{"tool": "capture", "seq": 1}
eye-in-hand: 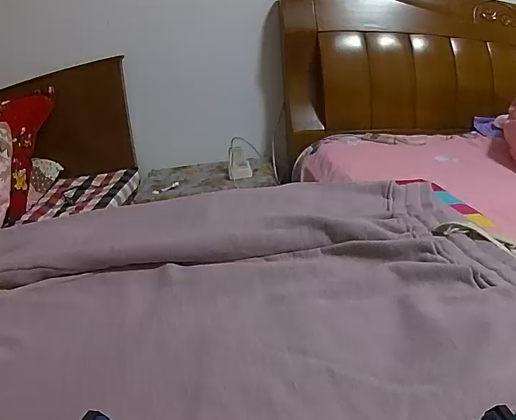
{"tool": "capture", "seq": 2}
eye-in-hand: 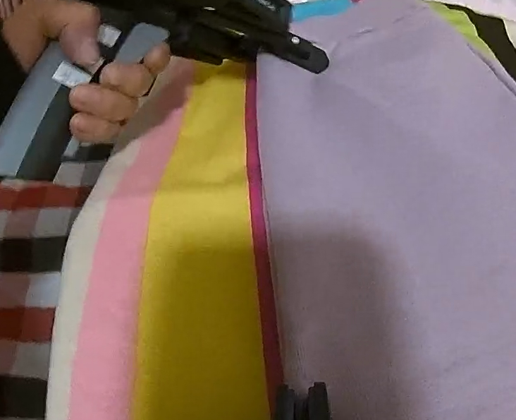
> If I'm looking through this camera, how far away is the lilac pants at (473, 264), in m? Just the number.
0.16
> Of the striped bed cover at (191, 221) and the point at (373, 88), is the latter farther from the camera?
Yep.
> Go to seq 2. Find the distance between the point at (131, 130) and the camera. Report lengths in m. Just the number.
0.27
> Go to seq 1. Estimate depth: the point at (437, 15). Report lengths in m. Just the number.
1.50
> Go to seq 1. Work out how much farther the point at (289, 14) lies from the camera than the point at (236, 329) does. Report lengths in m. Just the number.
1.18
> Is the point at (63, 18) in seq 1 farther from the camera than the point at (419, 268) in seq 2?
Yep.
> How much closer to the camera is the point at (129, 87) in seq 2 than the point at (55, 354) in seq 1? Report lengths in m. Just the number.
0.08
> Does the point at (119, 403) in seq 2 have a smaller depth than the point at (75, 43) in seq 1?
Yep.
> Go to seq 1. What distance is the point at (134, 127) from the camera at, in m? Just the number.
1.67
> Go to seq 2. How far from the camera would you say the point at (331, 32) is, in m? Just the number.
0.30
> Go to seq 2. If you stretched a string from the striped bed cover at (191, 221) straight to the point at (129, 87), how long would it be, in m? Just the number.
0.09
